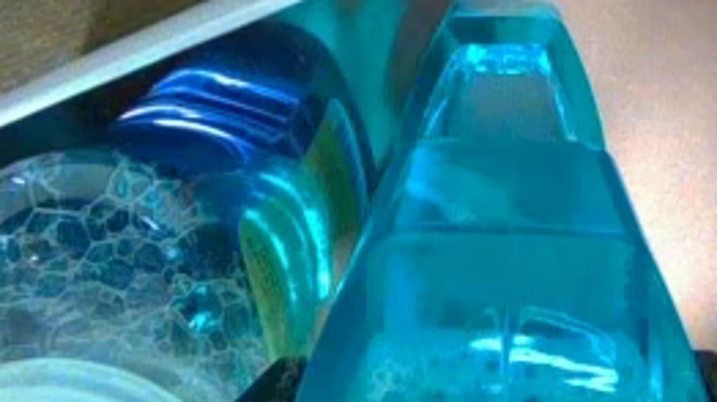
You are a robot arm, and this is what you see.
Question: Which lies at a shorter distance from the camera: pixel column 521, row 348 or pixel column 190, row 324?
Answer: Pixel column 521, row 348, it seems.

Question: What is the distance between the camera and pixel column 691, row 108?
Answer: It's about 7.9 inches away.

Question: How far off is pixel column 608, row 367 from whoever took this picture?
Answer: The camera is 2.8 inches from pixel column 608, row 367.

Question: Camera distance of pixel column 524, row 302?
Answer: Its depth is about 2.9 inches.

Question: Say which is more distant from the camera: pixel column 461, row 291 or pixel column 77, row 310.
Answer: Pixel column 77, row 310 is further.

